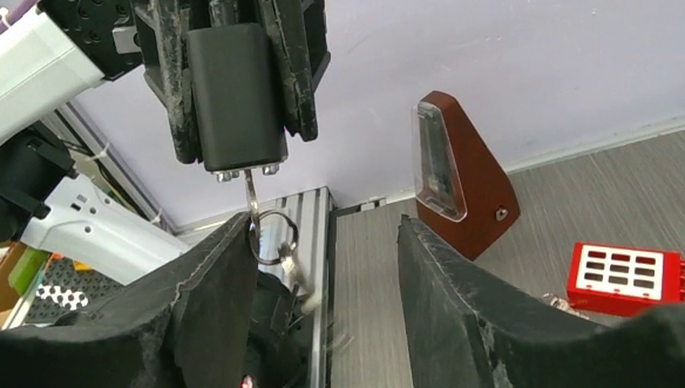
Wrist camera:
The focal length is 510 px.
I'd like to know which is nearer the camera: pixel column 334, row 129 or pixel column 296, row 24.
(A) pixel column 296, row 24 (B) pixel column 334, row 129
A
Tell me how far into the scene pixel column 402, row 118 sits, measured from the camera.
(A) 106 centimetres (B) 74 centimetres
B
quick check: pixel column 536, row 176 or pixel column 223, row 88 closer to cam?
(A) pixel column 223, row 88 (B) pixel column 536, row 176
A
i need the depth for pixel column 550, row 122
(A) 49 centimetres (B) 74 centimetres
B
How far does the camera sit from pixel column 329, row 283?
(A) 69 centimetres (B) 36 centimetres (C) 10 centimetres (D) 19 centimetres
A
